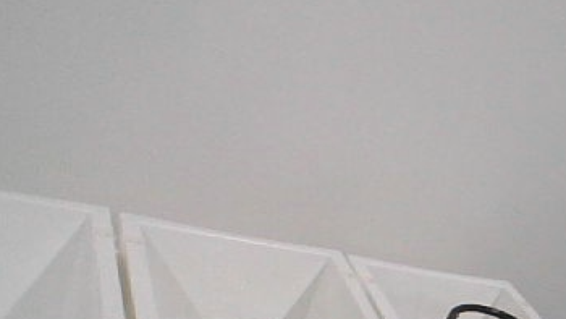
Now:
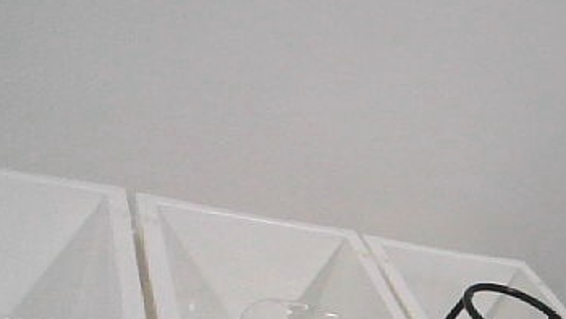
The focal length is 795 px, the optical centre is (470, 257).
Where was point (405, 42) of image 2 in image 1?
[391, 65]
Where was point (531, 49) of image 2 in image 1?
[516, 72]
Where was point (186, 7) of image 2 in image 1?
[173, 28]
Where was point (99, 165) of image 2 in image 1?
[83, 185]
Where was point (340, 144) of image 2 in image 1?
[325, 165]
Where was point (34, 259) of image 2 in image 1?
[16, 280]
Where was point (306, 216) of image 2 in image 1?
[291, 236]
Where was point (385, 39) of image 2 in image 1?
[371, 61]
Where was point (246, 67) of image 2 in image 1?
[232, 88]
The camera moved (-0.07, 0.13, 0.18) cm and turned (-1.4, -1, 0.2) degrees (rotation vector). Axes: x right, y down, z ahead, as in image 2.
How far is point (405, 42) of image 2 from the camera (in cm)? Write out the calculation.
Match in image 1: (391, 65)
Lens distortion: small
Corrected for the turn = (391, 65) rotated by (1.4, 1, -0.2) degrees = (404, 45)
Disparity in y = 45 - 42 = 3 px, too small to triangulate
Depth ~ 61.3 cm
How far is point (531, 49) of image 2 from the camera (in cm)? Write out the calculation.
Match in image 1: (516, 72)
Lens distortion: small
Corrected for the turn = (516, 72) rotated by (1.4, 1, -0.2) degrees = (530, 51)
Disparity in y = 51 - 49 = 2 px, too small to triangulate
Depth ~ 66.8 cm
